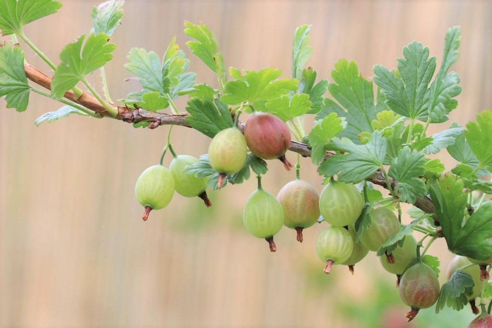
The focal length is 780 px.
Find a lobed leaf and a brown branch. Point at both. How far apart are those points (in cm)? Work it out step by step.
Lobed leaf: pixel (351, 100), depth ≈ 35.6 cm
Brown branch: pixel (183, 123), depth ≈ 30.6 cm
Gap in the image plane ≈ 7.4 cm
Depth gap = 35.6 - 30.6 = 5.0 cm
Distance = sqrt(gap in the image plane^2 + depth gap^2) = sqrt(7.4^2 + 5.0^2) = 8.9 cm
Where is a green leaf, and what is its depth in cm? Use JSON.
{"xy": [445, 81], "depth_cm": 28.7}
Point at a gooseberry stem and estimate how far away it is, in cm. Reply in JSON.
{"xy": [169, 143], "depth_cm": 32.1}
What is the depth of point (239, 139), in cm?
28.2
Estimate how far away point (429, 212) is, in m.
0.307
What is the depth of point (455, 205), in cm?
29.1
